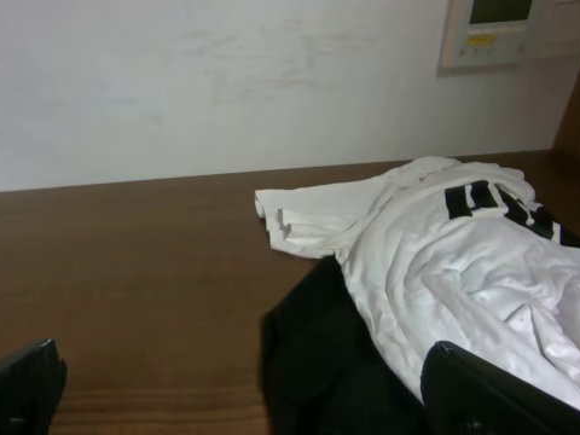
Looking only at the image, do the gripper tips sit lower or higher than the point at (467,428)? higher
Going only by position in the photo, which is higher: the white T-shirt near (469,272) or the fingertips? the white T-shirt near (469,272)
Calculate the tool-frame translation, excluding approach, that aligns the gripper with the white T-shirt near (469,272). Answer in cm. right: 19.1, then down: 10.9
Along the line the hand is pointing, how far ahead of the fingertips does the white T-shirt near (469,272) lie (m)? 0.210
